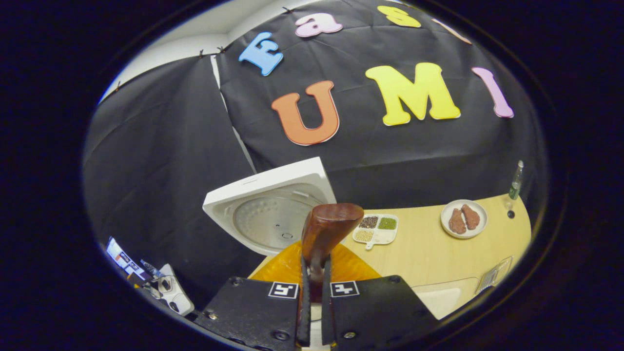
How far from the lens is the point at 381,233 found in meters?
0.490

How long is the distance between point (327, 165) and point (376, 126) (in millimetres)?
300

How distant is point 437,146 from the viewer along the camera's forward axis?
18.96 inches

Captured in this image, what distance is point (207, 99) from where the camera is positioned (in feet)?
1.804

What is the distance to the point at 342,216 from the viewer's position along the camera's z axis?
0.254 feet

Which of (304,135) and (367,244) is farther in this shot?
(304,135)

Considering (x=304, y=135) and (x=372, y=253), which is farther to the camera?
(x=304, y=135)

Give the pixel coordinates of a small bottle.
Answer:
(516,183)

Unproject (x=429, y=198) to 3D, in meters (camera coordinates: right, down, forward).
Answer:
(0.534, 0.101, 0.573)

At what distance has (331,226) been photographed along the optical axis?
7.7 cm

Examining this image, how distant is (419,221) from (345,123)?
54.0cm

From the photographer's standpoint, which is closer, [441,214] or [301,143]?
[441,214]

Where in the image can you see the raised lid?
(268,204)

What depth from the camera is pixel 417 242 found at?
397 millimetres

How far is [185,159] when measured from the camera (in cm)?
64.0

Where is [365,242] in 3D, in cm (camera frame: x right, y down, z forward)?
(18.2, 25.1, 48.7)

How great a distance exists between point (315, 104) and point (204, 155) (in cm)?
60.8

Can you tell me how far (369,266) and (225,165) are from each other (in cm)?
76.8

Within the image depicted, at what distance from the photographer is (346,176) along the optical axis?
708 mm

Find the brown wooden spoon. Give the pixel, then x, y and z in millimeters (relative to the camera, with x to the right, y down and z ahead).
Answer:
(325, 226), at (6, 28, 77)

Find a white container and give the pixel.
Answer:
(438, 295)
